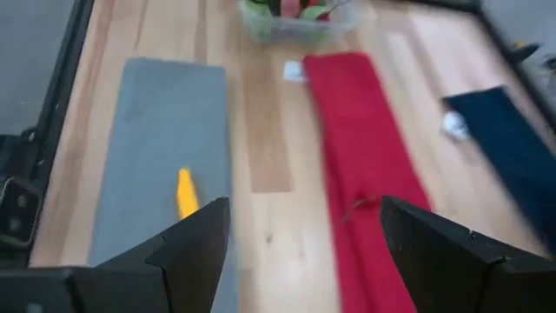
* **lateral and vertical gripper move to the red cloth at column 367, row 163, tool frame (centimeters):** right: 9.8 / down: 7.3
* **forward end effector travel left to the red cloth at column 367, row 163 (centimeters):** 22.4
